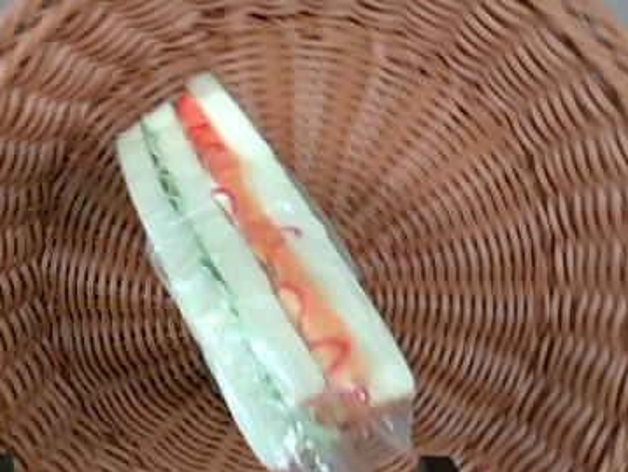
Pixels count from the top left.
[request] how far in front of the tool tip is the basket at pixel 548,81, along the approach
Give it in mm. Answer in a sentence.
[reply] Moving straight along its axis, the tool tip reaches the level of the basket at pixel 548,81 after 102 millimetres.
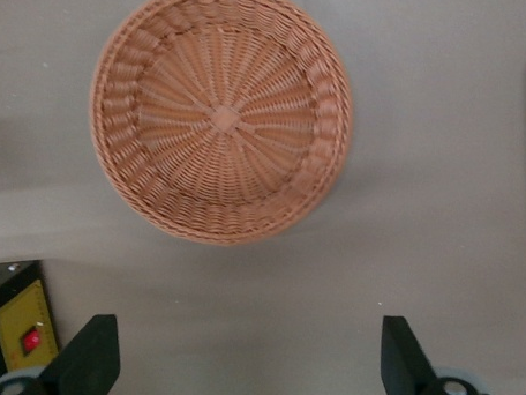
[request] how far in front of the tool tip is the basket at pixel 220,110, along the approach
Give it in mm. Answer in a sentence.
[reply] Moving straight along its axis, the tool tip reaches the level of the basket at pixel 220,110 after 393 millimetres.
